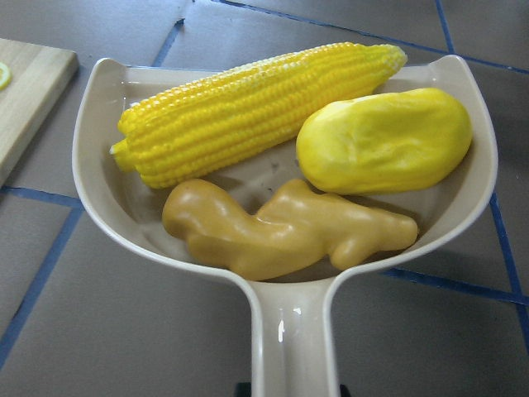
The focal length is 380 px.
Operator: If the corn had been mistakenly moved to exactly where the glossy dustpan is, which way would it need to go back in the image, left or right?
Robot: left
Operator: From the camera's view, which way should the glossy dustpan be slid if it is meant to get closer to the corn sideways: left or right?
Robot: left
Operator: If a robot cleared objects in order of distance from the camera, nearest first, would the glossy dustpan be cleared before the corn?
Robot: yes
Operator: If a robot cleared objects in order of distance from the camera, nearest first, would the corn be cleared before the glossy dustpan?
Robot: no
Operator: Turn the image a quarter turn anticlockwise: which of the ginger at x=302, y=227 or the glossy dustpan is then nearer the left-hand edge?
Robot: the ginger
